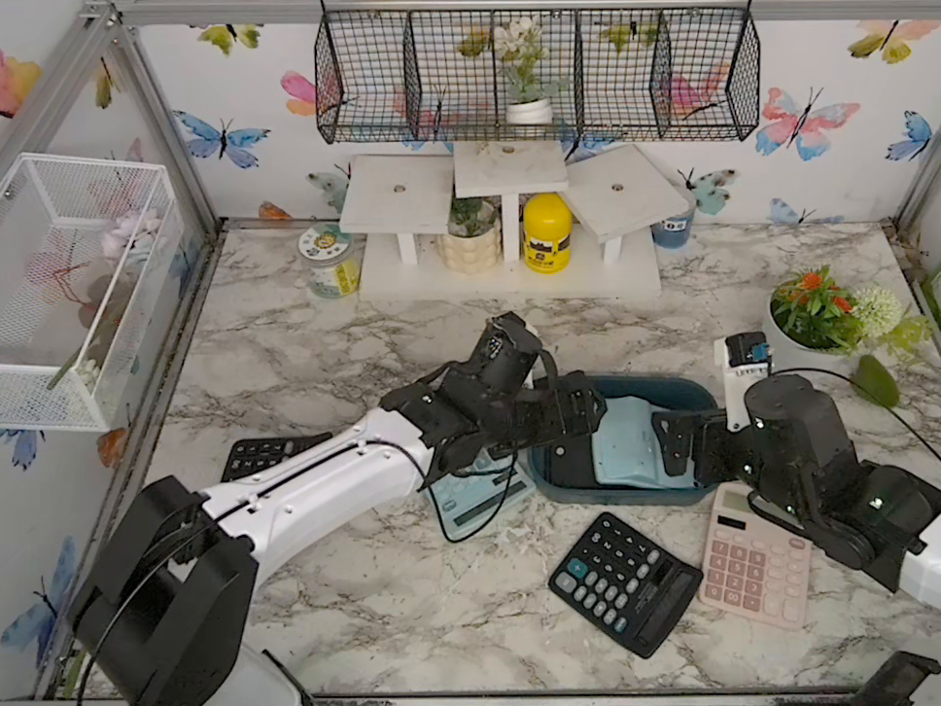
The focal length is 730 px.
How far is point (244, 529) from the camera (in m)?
0.462
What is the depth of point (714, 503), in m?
0.898
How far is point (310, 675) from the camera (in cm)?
80.7
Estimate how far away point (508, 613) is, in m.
0.842
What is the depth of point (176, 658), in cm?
42.3
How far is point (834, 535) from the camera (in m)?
0.562
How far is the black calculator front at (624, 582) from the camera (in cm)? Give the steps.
Real size ≈ 11.6 cm
Opposite edges: (596, 626), (651, 539)
Size in the image = √((651 − 596)² + (626 − 539)²) = 103 px
Distance = focal length × real size ÷ size in the image = 730 × 11.6 ÷ 103 = 82.2 cm
